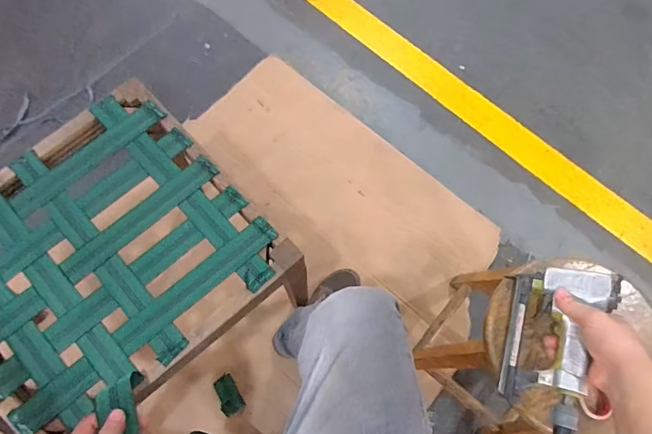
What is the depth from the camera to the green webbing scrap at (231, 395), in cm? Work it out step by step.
Opposite edges: (218, 377), (237, 413)
True size parallel to the image plane ≈ 9.7 cm
Size in pixels = sqrt((237 - 218)^2 + (413 - 377)^2) = 41 px
Focal length ≈ 410 px
Distance = focal length * true size / size in pixels = 410 * 9.7 / 41 = 97.0 cm
